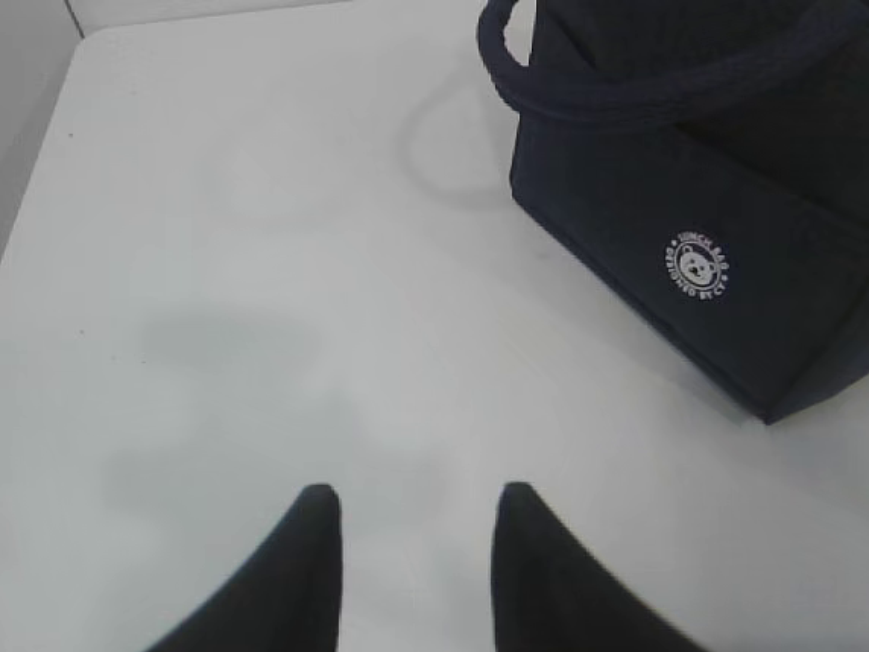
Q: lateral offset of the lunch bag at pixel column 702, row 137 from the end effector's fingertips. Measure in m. 0.121 metres right, approximately.
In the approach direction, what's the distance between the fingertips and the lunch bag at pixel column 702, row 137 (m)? That'd be 0.226 metres.
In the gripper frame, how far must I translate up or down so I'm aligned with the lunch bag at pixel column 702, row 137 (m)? 0.042 metres up relative to the gripper axis.
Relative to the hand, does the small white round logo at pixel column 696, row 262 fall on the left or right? Right, no doubt.
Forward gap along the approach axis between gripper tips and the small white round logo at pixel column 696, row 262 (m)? Looks like 0.244 metres.
